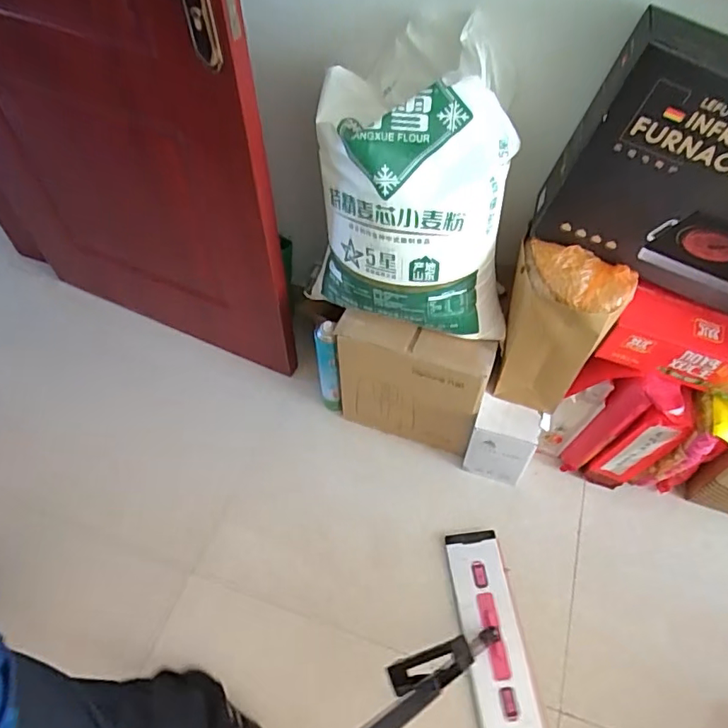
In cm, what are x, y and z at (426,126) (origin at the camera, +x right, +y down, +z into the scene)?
(10.2, -38.5, 86.5)

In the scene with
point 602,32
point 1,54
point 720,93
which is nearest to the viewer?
point 720,93

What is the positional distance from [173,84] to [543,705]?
1342 millimetres

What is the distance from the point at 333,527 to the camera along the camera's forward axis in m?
1.346

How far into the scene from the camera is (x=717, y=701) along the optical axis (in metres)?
1.286

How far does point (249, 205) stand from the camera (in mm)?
1137

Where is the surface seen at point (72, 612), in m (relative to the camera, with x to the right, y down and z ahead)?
(-0.582, 0.496, 1.162)

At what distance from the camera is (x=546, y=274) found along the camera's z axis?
97.5 cm

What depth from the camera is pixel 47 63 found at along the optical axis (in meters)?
1.080

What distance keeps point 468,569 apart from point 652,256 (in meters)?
0.760

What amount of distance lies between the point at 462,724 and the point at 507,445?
1.774 ft

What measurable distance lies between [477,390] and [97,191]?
0.985 meters

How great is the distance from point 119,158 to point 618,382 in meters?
1.161

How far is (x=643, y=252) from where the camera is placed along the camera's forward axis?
968mm

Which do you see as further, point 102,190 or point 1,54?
point 102,190

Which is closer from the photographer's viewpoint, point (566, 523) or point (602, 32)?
point (602, 32)

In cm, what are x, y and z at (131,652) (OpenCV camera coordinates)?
(-44.8, 55.6, 111.9)

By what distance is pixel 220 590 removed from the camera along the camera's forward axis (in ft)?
3.949

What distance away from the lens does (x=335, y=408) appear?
146.7 cm

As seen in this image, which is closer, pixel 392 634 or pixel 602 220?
pixel 602 220

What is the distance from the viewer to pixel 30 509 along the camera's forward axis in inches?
53.14

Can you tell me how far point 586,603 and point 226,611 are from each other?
78.3 cm

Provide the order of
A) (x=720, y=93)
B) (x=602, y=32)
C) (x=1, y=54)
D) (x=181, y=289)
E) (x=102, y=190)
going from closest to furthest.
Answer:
1. (x=720, y=93)
2. (x=602, y=32)
3. (x=1, y=54)
4. (x=102, y=190)
5. (x=181, y=289)
